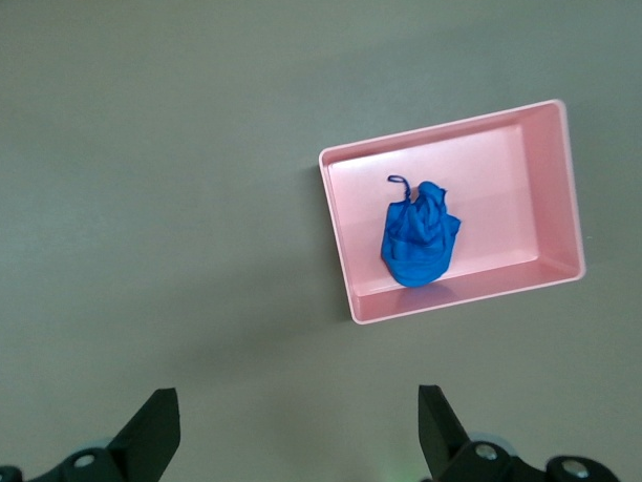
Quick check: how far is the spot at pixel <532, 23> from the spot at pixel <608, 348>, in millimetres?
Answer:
about 522 mm
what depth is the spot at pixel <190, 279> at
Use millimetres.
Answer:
about 652 mm
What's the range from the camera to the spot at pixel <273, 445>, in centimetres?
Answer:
about 69.0 cm
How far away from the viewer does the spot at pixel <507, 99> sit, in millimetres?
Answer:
about 600 mm
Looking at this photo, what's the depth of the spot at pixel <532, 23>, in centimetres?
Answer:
about 58.4 cm
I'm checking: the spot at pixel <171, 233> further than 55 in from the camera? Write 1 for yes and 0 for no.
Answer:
0
